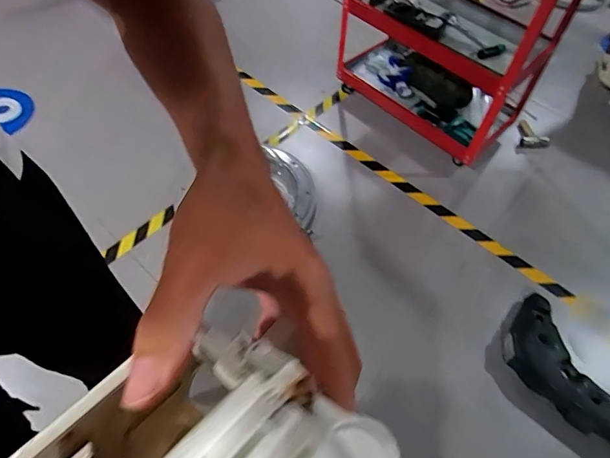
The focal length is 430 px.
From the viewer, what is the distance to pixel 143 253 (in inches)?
51.89

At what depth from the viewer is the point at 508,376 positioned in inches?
42.73

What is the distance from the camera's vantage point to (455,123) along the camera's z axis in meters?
1.45

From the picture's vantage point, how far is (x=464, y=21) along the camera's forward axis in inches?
52.96

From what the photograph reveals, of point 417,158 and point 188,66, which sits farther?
point 417,158

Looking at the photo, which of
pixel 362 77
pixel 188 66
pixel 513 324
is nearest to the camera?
pixel 188 66

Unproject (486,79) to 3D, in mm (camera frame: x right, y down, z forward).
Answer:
(515, -425, 1139)

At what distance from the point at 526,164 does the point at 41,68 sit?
1.87m

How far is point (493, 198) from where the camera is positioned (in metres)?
1.59

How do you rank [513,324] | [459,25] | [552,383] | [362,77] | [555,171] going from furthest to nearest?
[362,77] → [555,171] → [459,25] → [513,324] → [552,383]

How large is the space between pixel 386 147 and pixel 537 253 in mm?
713

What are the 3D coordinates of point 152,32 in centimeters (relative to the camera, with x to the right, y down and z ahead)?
(-10.0, -13.2, 28.6)

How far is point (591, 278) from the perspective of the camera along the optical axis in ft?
4.97

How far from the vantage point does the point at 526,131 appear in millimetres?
1593

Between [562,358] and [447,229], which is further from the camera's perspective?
[447,229]

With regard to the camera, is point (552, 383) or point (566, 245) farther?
point (566, 245)

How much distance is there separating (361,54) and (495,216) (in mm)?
861

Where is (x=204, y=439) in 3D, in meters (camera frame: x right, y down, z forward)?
(-0.024, 0.051, 0.114)

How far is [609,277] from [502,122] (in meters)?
0.68

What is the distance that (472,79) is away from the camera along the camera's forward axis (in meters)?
1.15

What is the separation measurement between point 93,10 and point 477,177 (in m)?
1.61

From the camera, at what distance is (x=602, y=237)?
4.820 feet

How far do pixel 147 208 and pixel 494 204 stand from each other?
127.3 cm
